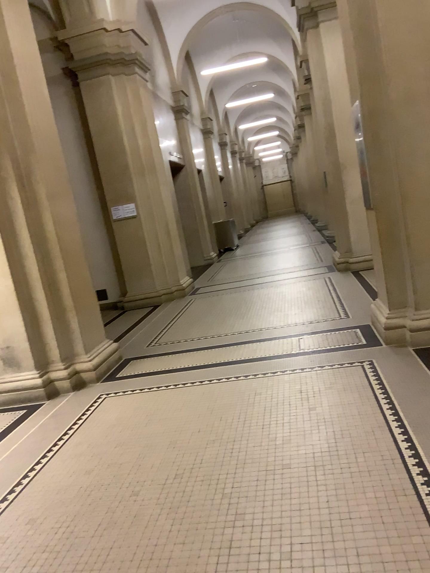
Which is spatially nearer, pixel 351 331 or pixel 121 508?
pixel 121 508

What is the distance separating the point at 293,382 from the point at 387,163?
76.5 inches

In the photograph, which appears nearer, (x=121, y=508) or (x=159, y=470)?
(x=121, y=508)

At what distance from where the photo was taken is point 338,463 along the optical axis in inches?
98.7

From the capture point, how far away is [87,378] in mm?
4676

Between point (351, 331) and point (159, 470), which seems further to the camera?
point (351, 331)

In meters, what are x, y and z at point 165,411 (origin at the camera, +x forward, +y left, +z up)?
(3.62, 0.37, -1.00)

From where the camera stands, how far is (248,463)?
2.67 meters

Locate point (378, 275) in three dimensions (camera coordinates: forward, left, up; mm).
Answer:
(4262, -1476, 44)

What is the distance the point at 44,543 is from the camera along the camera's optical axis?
231cm

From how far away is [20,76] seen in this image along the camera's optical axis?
4363mm

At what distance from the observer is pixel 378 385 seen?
11.0 feet

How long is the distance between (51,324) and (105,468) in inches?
80.1

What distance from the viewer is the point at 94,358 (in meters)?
4.73

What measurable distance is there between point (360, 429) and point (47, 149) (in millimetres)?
3686

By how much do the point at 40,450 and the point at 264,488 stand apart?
5.79 feet

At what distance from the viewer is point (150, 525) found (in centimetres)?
229

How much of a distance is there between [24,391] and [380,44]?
435 cm

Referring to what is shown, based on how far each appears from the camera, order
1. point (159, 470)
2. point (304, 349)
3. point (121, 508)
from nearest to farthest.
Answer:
point (121, 508)
point (159, 470)
point (304, 349)

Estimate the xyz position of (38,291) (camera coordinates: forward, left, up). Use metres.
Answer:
(4.50, 1.67, -0.10)

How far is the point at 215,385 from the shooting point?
401 centimetres

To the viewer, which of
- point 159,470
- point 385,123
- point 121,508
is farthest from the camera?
point 385,123

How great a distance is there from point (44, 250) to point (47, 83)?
1658 millimetres
